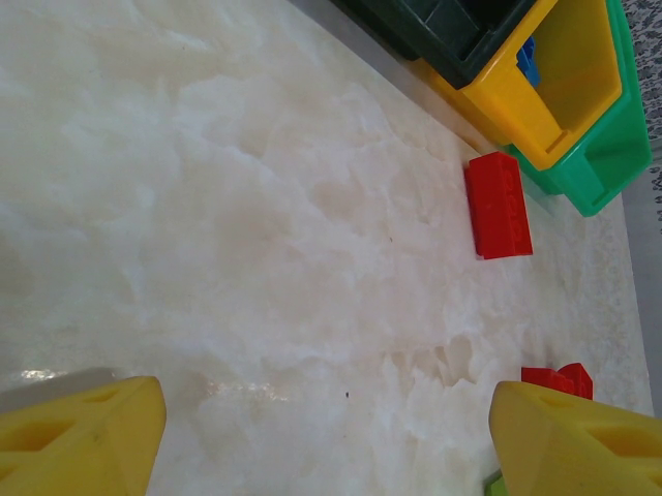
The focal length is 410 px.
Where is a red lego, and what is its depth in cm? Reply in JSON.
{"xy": [500, 221], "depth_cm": 24.3}
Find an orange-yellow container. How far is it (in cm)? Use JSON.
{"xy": [543, 119], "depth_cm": 25.5}
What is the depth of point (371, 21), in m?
0.196
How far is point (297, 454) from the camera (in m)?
0.135
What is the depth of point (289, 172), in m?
0.153
